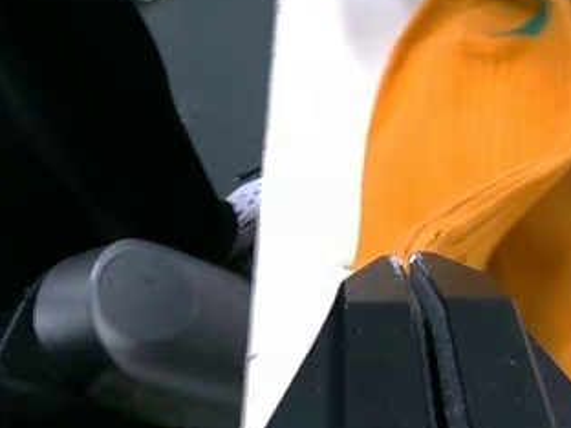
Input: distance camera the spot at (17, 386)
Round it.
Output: 0.33m
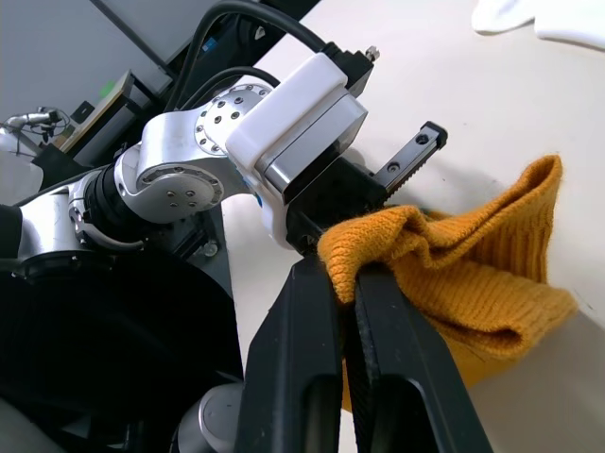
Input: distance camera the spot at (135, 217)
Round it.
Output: 0.25m
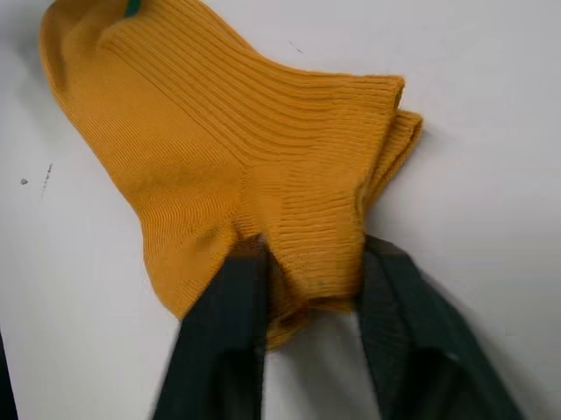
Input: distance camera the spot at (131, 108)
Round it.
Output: 0.15m
